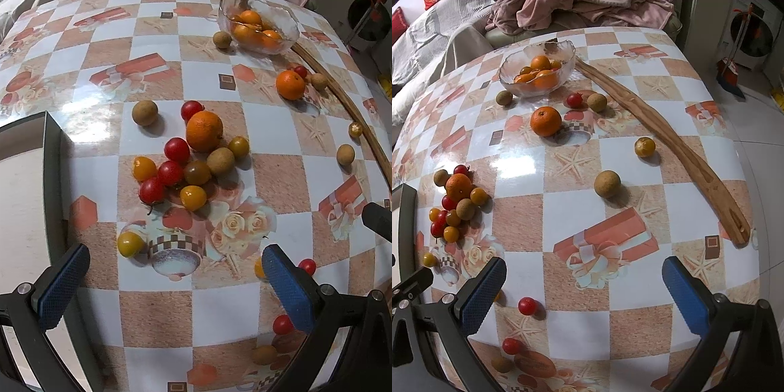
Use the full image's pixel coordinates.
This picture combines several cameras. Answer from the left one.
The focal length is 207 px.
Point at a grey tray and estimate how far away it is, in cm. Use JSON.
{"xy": [2, 211], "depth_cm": 17.2}
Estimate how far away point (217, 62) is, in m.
0.229
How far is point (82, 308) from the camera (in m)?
0.159
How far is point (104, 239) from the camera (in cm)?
17.6
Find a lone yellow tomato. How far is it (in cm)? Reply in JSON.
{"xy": [130, 244], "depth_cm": 15.9}
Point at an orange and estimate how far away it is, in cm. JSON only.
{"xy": [203, 130], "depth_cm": 16.9}
